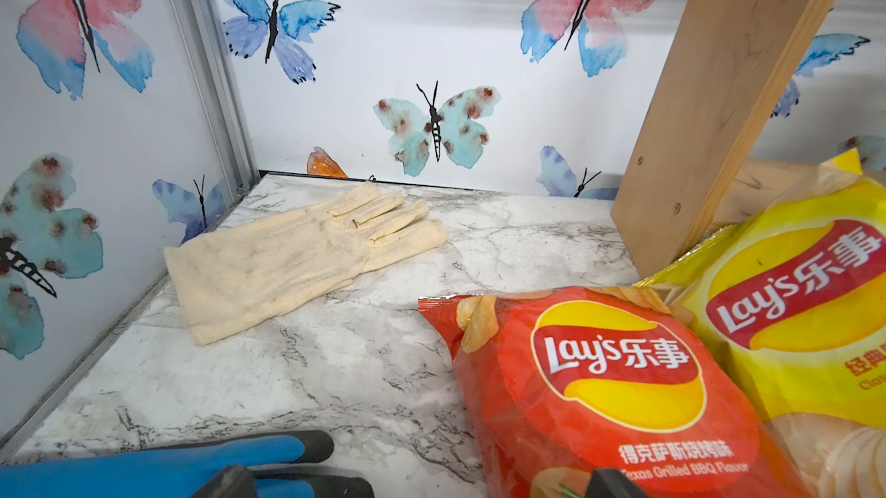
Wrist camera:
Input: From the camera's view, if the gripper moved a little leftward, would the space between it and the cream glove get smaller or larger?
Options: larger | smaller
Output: smaller
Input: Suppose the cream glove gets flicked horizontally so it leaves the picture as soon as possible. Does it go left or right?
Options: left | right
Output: left
